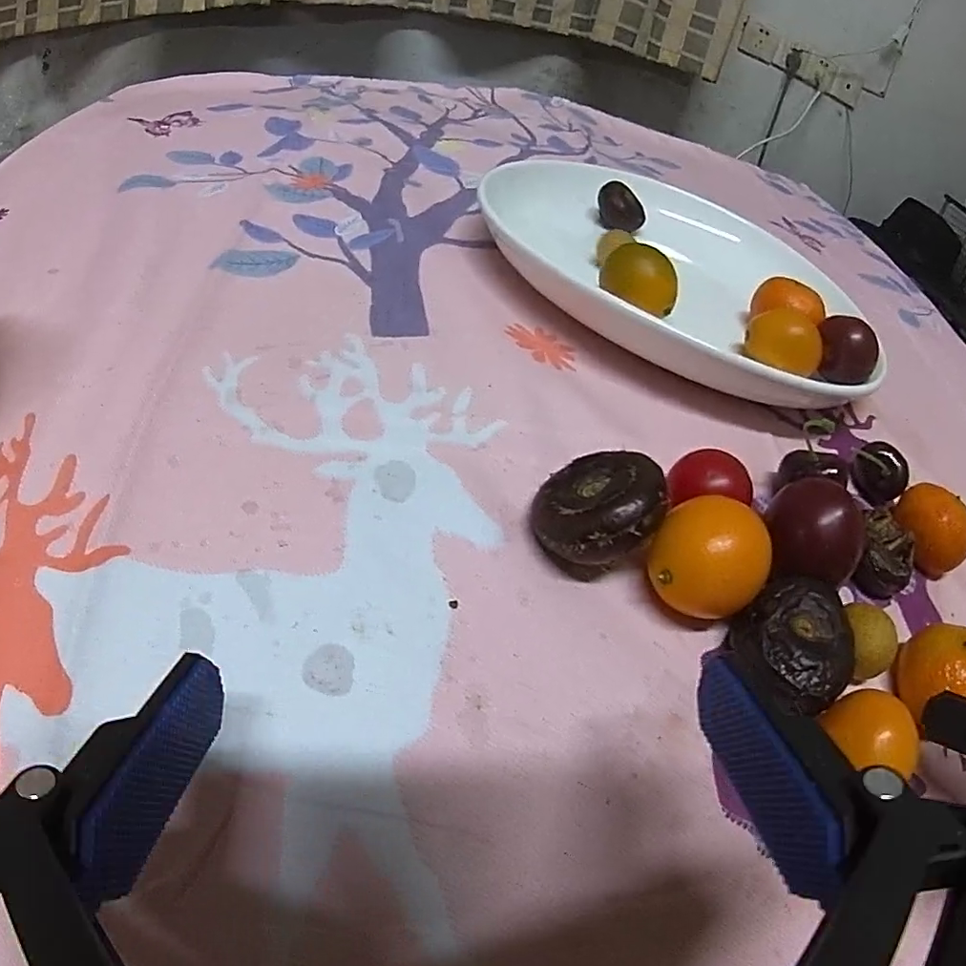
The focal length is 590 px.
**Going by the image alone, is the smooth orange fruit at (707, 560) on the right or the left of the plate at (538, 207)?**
right

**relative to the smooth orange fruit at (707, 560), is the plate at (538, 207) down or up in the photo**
up

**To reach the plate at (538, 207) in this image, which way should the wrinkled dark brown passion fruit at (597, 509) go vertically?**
up

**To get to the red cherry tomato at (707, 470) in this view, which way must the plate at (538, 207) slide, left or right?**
right

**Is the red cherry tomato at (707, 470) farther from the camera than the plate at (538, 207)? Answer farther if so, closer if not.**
closer

